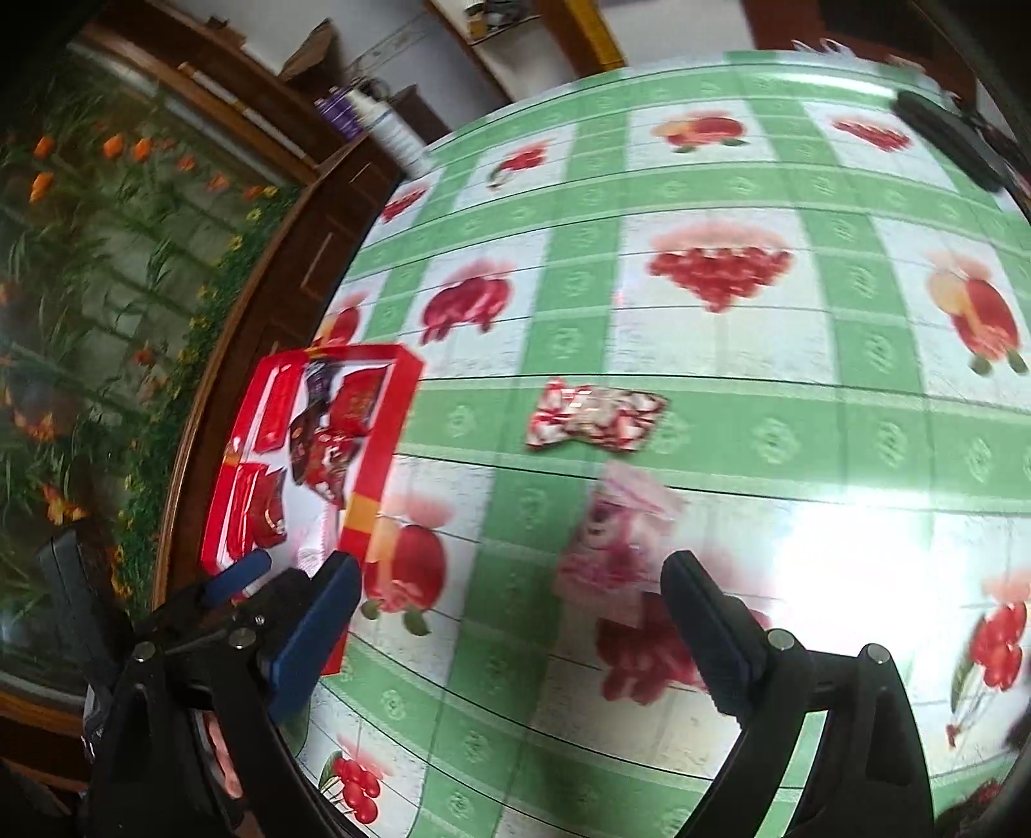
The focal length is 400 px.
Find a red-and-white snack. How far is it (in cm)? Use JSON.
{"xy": [617, 420], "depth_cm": 19.4}
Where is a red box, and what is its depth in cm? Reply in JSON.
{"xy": [316, 528], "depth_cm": 26.8}
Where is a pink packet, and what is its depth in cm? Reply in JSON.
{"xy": [613, 557], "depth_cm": 17.4}
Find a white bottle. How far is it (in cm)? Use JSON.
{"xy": [377, 117], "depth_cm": 36.2}
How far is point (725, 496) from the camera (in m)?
0.157
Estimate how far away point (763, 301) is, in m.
0.171
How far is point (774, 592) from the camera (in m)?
0.131
